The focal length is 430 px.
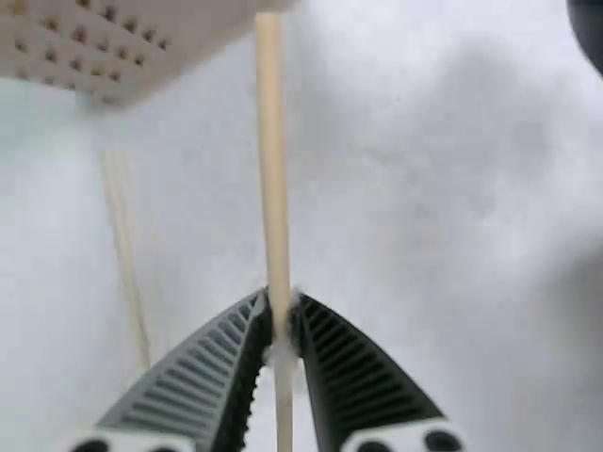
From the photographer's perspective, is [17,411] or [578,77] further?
[17,411]

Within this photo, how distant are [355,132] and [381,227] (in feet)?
0.176

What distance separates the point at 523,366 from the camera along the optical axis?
25.1cm

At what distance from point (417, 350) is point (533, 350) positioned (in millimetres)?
65

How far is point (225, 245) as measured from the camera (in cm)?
24.8

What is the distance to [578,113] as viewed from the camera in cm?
21.3

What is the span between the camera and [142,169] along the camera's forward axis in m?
0.243

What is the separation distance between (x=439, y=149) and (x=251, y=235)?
112 millimetres

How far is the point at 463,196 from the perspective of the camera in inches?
8.91

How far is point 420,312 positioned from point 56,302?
0.223 m

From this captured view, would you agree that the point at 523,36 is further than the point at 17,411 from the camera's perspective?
No

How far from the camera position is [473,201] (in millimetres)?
227

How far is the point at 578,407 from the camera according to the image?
0.836 ft

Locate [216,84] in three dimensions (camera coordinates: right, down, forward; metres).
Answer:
(-0.040, -0.072, 0.226)

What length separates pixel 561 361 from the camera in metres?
0.248

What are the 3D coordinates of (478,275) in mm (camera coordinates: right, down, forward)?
(103, 30, 237)

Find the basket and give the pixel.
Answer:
[85,47]

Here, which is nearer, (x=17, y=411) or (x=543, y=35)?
(x=543, y=35)
